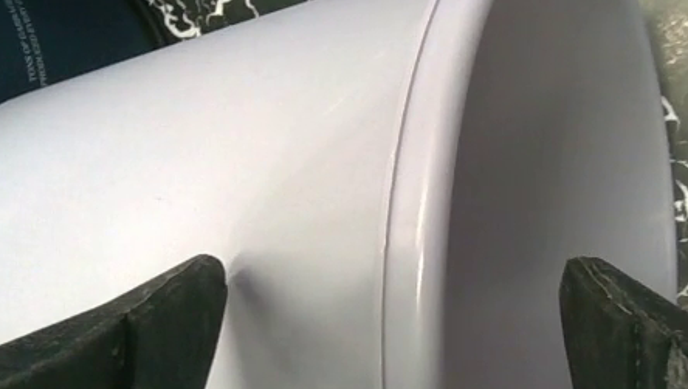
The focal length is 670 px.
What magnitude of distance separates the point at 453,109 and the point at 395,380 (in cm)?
5.3

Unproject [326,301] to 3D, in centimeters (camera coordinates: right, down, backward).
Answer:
(-0.3, 2.2, -14.0)

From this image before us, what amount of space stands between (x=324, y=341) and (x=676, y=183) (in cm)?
24.2

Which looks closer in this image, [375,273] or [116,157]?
[375,273]

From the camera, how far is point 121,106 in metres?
0.206

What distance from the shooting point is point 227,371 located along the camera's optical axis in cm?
15.9

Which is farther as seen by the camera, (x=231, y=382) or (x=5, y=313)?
(x=5, y=313)

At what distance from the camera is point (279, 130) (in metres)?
0.157

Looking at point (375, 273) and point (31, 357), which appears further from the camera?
point (375, 273)

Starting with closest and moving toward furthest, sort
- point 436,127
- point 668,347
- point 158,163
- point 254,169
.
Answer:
point 668,347
point 436,127
point 254,169
point 158,163

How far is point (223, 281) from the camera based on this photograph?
151 millimetres

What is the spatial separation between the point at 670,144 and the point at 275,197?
0.237 metres

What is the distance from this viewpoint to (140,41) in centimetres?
45.4

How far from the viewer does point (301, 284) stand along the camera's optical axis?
0.144 m

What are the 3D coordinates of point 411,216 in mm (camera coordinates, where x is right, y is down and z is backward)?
(13, 4, -127)

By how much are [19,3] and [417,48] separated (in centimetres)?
32.0

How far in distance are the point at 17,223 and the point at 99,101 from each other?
4.4 centimetres

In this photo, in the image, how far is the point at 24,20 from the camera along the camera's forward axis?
1.259 feet

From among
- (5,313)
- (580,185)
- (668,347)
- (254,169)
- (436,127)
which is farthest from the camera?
(580,185)

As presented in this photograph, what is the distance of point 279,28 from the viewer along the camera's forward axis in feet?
0.599

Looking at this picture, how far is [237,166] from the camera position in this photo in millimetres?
162

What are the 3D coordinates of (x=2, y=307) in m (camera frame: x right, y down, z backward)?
(-0.102, 0.034, -0.217)
